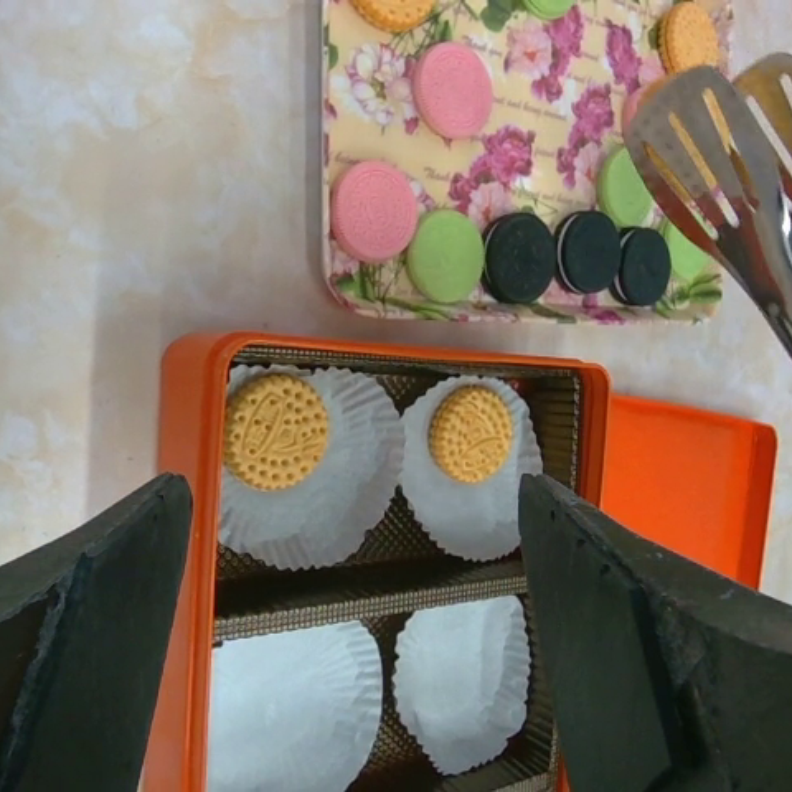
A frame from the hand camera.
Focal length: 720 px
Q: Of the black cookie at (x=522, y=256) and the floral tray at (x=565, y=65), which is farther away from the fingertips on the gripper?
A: floral tray
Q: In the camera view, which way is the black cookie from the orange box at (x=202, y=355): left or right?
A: right
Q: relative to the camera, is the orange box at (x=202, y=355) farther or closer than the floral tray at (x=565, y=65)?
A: closer
